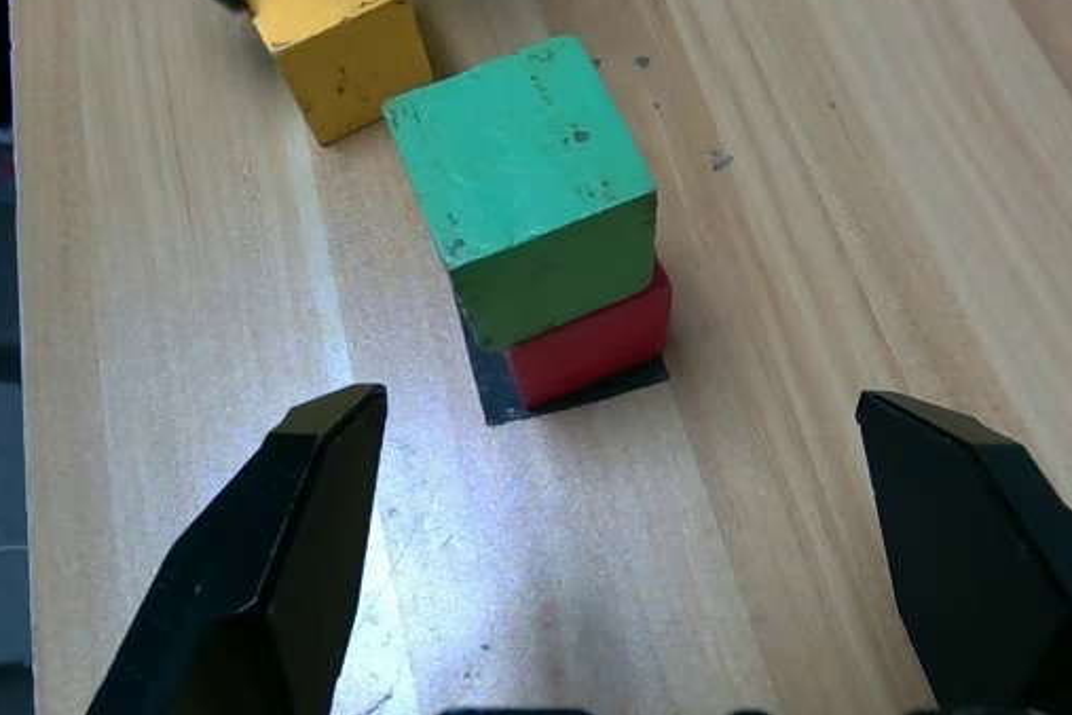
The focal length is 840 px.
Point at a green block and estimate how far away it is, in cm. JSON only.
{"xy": [533, 185], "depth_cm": 15.2}
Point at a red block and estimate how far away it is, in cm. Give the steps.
Location: (622, 335)
Opposite edges: (518, 389), (670, 302)
Size in the image = √((670 − 518)² + (389 − 302)²) = 175 px
Actual size ≈ 4.2 cm
Distance from the camera = focal length × actual size / size in the image = 840 × 4.2 / 175 = 20.2 cm
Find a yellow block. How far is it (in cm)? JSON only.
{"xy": [333, 7], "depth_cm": 22.2}
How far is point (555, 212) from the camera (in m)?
0.150
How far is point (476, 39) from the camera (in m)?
0.263
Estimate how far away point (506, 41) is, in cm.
26.3
